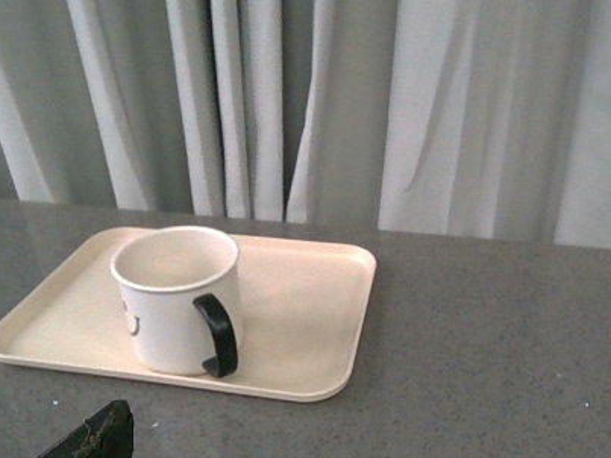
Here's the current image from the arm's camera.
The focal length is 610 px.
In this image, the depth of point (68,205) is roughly 761 mm.
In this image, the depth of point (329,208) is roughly 696 mm.
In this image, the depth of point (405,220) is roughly 664 mm.
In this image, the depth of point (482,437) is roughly 398 mm.
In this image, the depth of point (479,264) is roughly 608 mm.
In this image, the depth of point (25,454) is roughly 403 mm.
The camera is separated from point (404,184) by 638 mm.
